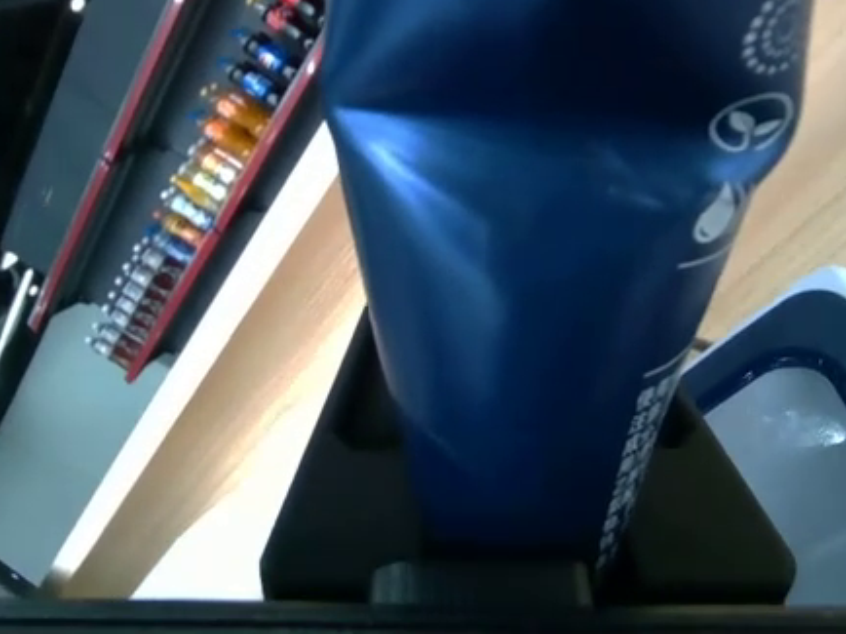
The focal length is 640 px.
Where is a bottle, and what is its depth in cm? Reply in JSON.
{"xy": [258, 45], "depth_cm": 172.5}
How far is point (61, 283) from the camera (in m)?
2.092
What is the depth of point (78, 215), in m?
1.964
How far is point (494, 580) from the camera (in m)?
0.064
